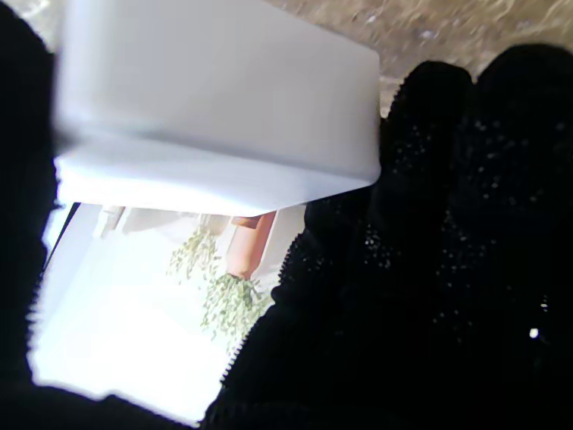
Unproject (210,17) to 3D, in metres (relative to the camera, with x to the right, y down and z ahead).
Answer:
(-0.013, -0.035, 0.074)

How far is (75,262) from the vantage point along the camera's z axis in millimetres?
1083

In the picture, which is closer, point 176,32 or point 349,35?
point 176,32

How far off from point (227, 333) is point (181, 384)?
13.1cm

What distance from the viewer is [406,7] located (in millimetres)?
136

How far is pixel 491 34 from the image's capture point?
0.436 feet

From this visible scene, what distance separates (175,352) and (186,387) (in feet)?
0.224

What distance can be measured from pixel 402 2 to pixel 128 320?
897mm

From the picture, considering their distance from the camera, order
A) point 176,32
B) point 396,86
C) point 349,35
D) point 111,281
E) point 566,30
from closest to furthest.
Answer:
point 176,32
point 566,30
point 349,35
point 396,86
point 111,281

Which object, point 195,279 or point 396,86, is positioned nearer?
point 396,86

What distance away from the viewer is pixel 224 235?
0.807m

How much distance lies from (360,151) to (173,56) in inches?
1.64

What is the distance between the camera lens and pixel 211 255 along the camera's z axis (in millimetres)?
813

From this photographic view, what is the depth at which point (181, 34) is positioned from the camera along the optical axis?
7.1 cm

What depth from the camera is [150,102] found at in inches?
2.67

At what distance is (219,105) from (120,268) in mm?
971

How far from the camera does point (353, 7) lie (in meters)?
0.146

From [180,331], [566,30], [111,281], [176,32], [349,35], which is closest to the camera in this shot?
[176,32]

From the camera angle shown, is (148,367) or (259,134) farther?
(148,367)

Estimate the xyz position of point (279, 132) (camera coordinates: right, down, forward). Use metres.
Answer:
(-0.001, -0.016, 0.080)

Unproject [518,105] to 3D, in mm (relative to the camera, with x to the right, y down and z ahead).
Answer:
(39, -18, 64)

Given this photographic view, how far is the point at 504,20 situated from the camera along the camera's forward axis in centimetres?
12.5

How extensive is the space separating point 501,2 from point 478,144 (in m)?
0.080
